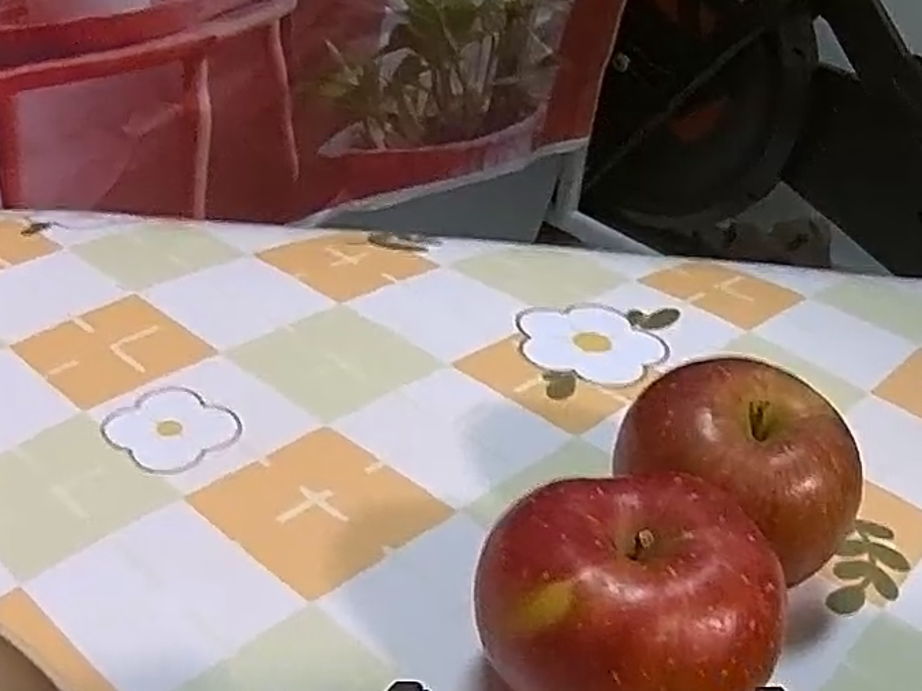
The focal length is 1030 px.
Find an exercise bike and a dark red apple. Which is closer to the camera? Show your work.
Exercise bike: at (720, 108), depth ≈ 128.4 cm
Dark red apple: at (629, 601), depth ≈ 19.9 cm
Compare the depths: 19.9 < 128.4
Answer: dark red apple
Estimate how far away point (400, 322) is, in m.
0.363
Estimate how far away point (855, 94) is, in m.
1.177
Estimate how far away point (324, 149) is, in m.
0.971
